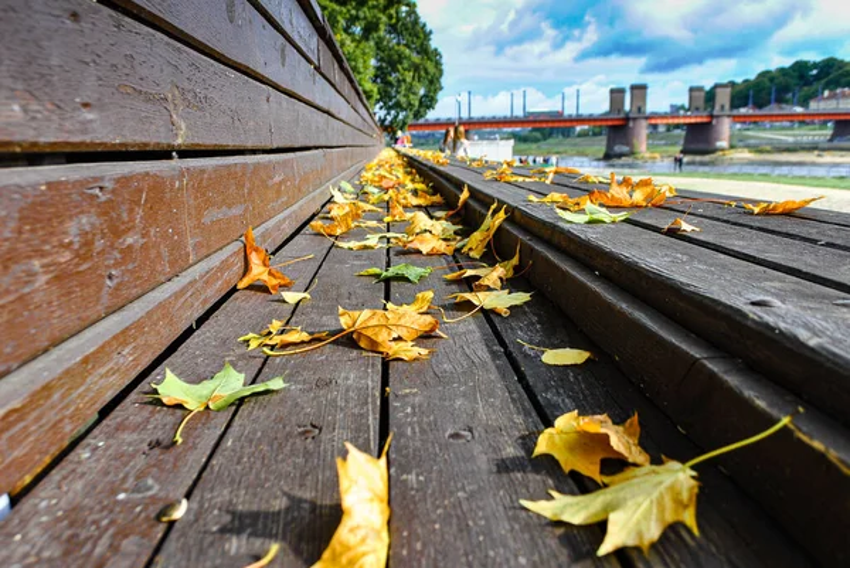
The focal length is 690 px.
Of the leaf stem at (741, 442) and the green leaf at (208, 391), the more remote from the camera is the green leaf.
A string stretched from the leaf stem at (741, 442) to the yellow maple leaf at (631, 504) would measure 8.6 centimeters.
